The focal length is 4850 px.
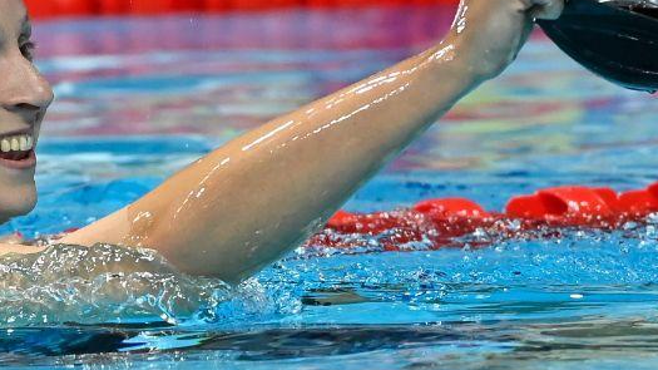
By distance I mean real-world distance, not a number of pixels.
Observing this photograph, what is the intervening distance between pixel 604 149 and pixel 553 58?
11.1 ft

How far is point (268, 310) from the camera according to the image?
24.1 ft

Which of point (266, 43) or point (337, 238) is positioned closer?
point (337, 238)

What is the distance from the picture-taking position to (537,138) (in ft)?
37.3

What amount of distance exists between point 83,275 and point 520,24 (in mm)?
743

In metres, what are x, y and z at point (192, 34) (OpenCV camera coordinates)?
(-0.44, -0.49, 15.69)

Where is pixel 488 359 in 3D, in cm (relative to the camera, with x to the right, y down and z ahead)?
(22, 24, 670)

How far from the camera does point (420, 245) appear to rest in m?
8.66

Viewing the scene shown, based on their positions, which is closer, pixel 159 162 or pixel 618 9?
pixel 618 9

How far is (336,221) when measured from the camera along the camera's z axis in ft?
29.9

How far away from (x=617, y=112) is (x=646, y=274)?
4.13 m

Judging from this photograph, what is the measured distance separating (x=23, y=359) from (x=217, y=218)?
1.29 ft

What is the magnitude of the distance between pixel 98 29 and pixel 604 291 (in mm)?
8462

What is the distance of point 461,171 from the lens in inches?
416

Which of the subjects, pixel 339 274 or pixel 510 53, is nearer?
pixel 510 53

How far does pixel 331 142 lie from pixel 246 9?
10.3 m

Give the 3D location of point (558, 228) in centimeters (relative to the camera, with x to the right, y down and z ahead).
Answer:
(42, 8, 883)

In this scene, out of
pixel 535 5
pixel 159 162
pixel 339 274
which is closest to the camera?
pixel 535 5

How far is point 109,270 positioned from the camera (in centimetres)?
672

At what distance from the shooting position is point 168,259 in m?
6.75

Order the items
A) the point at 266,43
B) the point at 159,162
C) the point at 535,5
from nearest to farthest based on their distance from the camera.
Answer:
the point at 535,5 → the point at 159,162 → the point at 266,43

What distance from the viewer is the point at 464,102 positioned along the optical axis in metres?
12.7

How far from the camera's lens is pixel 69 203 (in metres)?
9.90
